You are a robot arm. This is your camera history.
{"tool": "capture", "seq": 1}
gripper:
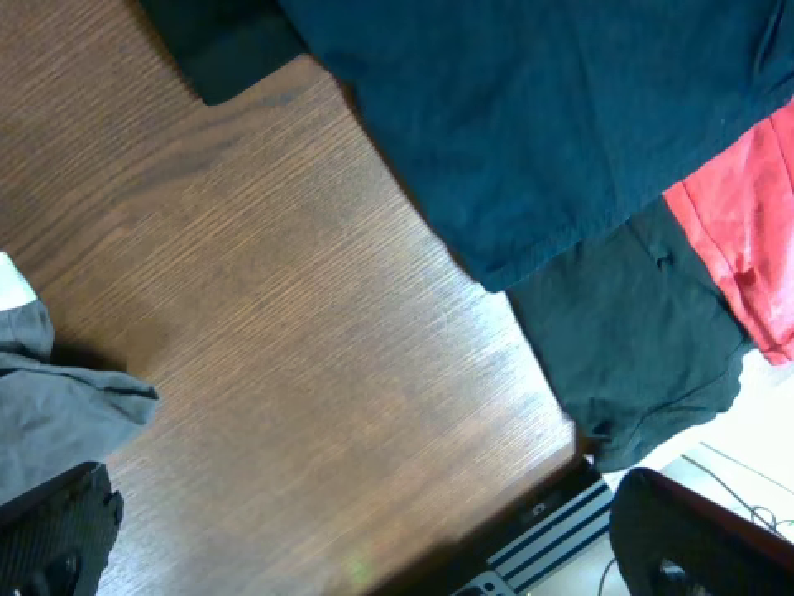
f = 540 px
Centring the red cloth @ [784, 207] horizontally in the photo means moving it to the left.
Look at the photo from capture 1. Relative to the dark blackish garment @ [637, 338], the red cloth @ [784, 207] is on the right in the image.
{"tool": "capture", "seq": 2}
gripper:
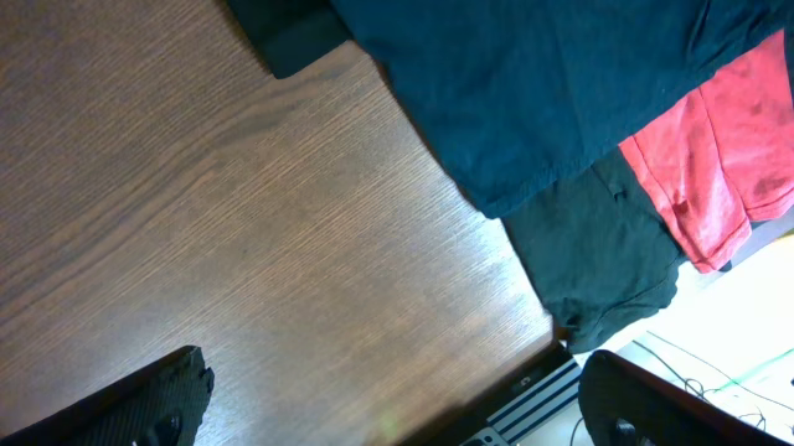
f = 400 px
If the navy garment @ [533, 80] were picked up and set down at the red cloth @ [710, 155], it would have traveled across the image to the right.
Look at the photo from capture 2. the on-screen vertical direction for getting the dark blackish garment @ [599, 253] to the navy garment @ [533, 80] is up
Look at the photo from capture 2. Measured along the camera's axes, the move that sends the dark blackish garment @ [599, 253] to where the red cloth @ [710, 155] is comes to 7.6 centimetres to the right, 7.9 centimetres up and 2.5 centimetres back.
